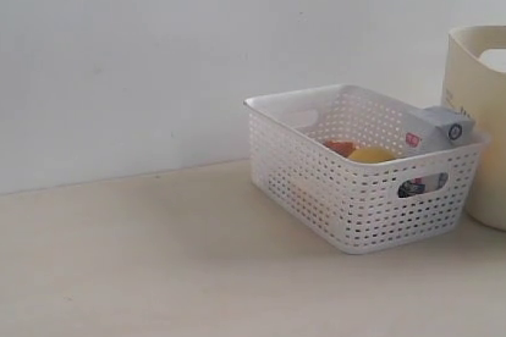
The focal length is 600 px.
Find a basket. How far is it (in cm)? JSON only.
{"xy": [346, 199], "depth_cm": 51.4}
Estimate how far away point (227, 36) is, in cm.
66.1
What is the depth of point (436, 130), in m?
0.52
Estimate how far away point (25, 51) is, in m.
0.60
